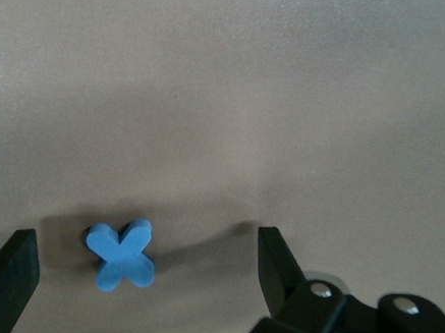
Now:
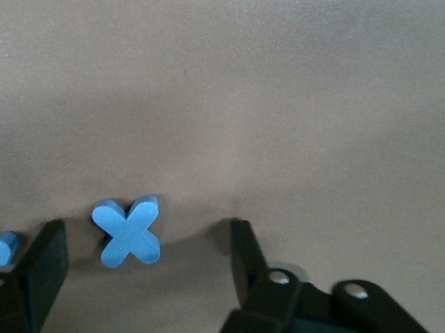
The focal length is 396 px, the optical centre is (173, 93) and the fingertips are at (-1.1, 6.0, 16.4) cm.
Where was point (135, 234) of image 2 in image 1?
[128, 258]
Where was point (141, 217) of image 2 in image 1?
[134, 242]
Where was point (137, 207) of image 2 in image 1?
[131, 232]
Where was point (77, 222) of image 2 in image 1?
[72, 246]
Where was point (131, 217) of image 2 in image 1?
[124, 242]
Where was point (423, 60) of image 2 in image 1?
[424, 56]
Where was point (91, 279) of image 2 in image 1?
[84, 300]
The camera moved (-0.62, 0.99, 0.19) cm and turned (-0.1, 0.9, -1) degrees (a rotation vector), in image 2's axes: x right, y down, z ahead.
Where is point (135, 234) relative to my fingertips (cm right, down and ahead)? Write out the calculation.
Match in image 1: (128, 258)
Lens distortion: small
Corrected for the turn = (128, 258) rotated by (0.1, -0.9, 1) degrees = (119, 257)
Shift in y = 257 − 234 = 23 px
Pixels from centre = 257 − 93 = 164 px
Depth = (focal length × move down − pixels from centre × move ahead) / shift = (396 × 0.99 − 164 × 0.19) / 23 = (392.04 − 31.16) / 23 = 360.88 / 23 = 15.7 cm
Right of the camera = (x − centre x) × depth / focal length = (135 − 173) × 15.7 / 396 = -1.5 cm
Down from the camera = (y − centre y) × depth / focal length = (234 − 93) × 15.7 / 396 = 5.6 cm
Offset = (right, down, depth) − fingertips = (-1.5, 5.6, 15.7) − (-1.1, 6.0, 16.4) = (-0.4, -0.4, -0.7) cm
Between the fingers? yes
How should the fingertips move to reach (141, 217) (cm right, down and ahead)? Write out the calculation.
Match in image 1: (134, 242)
Lens distortion: small
Corrected for the turn = (134, 242) rotated by (0.1, -0.9, 1) degrees = (125, 241)
Shift in y = 241 − 217 = 24 px
Pixels from centre = 241 − 93 = 148 px
Depth = (focal length × move down − pixels from centre × move ahead) / shift = (396 × 0.99 − 148 × 0.19) / 24 = (392.04 − 28.12) / 24 = 363.92 / 24 = 15.2 cm
Right of the camera = (x − centre x) × depth / focal length = (141 − 173) × 15.2 / 396 = -1.2 cm
Down from the camera = (y − centre y) × depth / focal length = (217 − 93) × 15.2 / 396 = 4.8 cm
Offset = (right, down, depth) − fingertips = (-1.2, 4.8, 15.2) − (-1.1, 6.0, 16.4) = (-0.1, -1.2, -1.2) cm
Between the fingers? maybe
